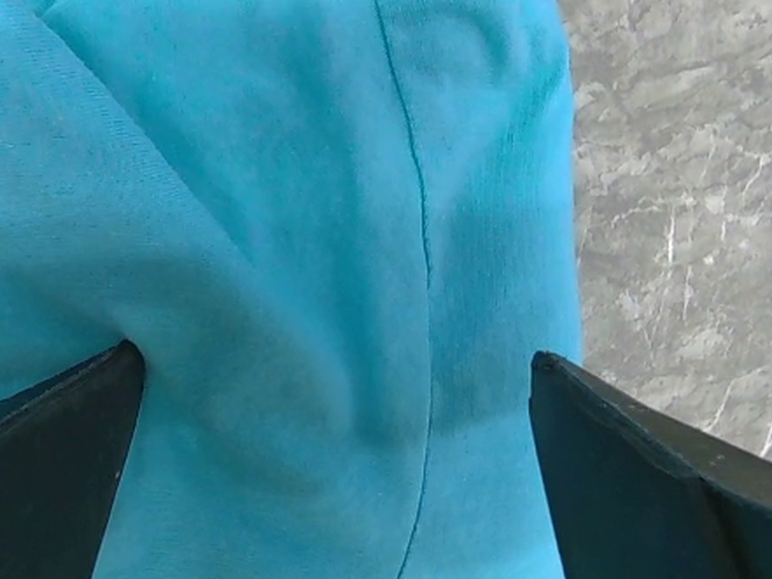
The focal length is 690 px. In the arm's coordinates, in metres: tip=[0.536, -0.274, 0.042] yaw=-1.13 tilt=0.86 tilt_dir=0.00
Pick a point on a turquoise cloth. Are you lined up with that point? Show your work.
Turquoise cloth: at (226, 112)
Going straight down, the gripper lands at: (316, 356)
Offset right in the picture ~ -0.020 m
Offset up in the picture ~ 0.054 m
Picture right, in the arm's axes = (cos(yaw), sin(yaw)) = (cos(-1.13), sin(-1.13)) = (0.427, -0.904)
Picture up, in the arm's axes = (-sin(yaw), cos(yaw)) = (0.904, 0.427)
Move = offset right * picture right + offset up * picture up = -0.020 * (0.427, -0.904) + 0.054 * (0.904, 0.427) = (0.040, 0.041) m
New position = tip + move = (0.536, -0.274) + (0.040, 0.041) = (0.576, -0.233) m
Length of the move = sqrt(0.040**2 + 0.041**2) = 0.057 m
Lined up (within 0.02 m)? 0.057 >= 0.02, so no
